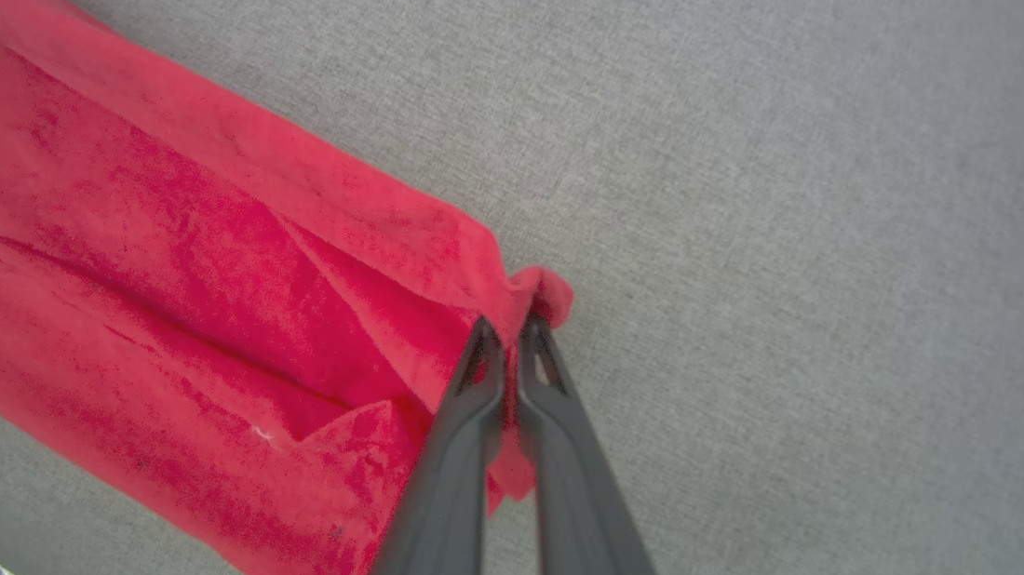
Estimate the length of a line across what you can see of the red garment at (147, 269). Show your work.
True size: about 15.0 cm
Opposite edges: (30, 433), (261, 110)
Size in the image = sqrt((261 - 30)^2 + (433 - 110)^2) = 397 px
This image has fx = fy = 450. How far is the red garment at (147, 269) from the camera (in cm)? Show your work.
Depth = focal length * true size / size in the image = 450 * 15.0 / 397 = 17.0 cm
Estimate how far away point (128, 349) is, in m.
0.166
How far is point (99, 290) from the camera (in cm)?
16.4
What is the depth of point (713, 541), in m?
0.170
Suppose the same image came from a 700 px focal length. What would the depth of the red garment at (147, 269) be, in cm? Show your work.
Depth = focal length * true size / size in the image = 700 * 15.0 / 397 = 26.4 cm
